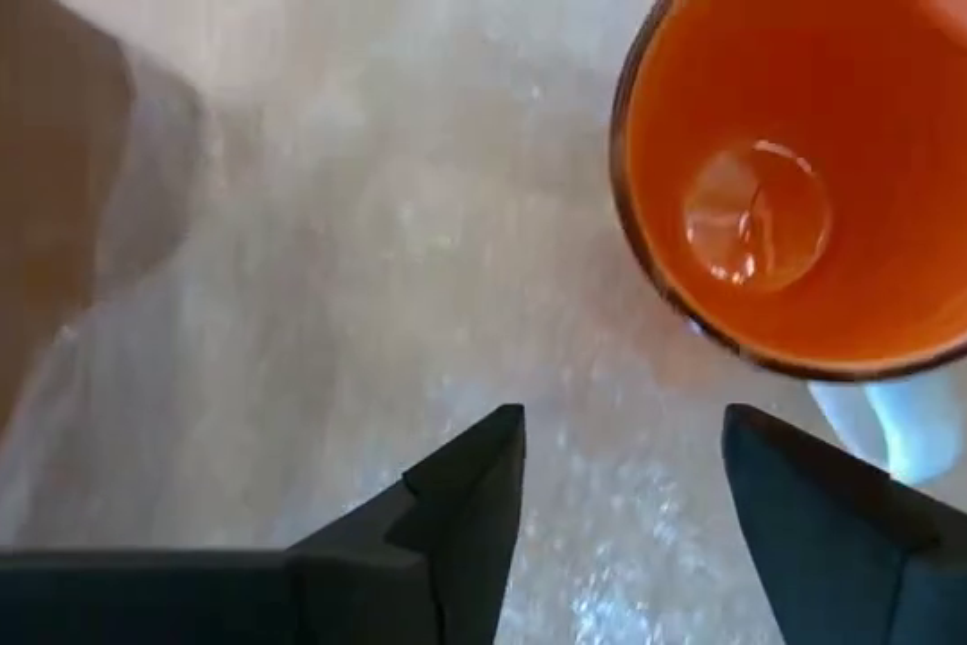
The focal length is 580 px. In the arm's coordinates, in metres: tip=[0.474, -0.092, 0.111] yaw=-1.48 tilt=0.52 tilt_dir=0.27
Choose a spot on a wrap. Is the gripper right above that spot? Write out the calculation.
Wrap: at (142, 180)
Going straight down, the gripper lands at: (631, 427)
Gap right in the picture: about -0.199 m
Gap up in the picture: about 0.099 m
Picture right, in the arm's axes = (cos(yaw), sin(yaw)) = (cos(-1.48), sin(-1.48)) = (0.091, -0.996)
Picture up, in the arm's axes = (-sin(yaw), cos(yaw)) = (0.996, 0.091)
Move = gap right * picture right + gap up * picture up = -0.199 * (0.091, -0.996) + 0.099 * (0.996, 0.091) = (0.080, 0.207) m
New position = tip + move = (0.474, -0.092) + (0.080, 0.207) = (0.554, 0.115) m
Distance to move = sqrt(0.080^2 + 0.207^2) = 0.222 m
Lined up (within 0.02 m)? 0.222 >= 0.02, so no
